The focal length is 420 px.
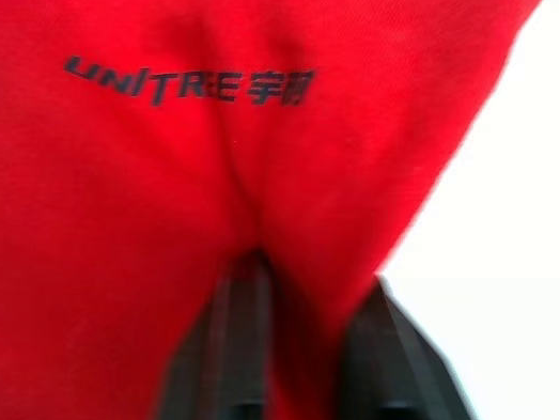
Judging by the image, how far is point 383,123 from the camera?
0.074m

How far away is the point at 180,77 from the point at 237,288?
1.83 inches

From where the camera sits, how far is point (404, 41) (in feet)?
0.245

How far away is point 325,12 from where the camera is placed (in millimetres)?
77

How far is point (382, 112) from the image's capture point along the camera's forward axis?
2.90 inches

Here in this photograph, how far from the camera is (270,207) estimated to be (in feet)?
0.268

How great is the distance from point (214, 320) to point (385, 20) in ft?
0.196

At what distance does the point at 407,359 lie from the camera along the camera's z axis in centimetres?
6.4

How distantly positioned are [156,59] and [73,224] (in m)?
0.040

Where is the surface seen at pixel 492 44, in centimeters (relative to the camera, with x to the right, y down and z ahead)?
(3.6, -2.8, 7.2)

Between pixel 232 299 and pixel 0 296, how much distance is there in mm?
57

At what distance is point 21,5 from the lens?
0.085m

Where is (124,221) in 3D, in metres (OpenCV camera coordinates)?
(-0.033, 0.003, 0.089)

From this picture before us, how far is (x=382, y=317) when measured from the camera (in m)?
0.066

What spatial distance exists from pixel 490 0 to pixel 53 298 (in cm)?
10.3

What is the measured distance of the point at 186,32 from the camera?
85 millimetres

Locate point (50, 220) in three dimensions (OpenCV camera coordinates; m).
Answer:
(-0.049, 0.002, 0.088)

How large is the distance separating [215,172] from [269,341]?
0.129 ft
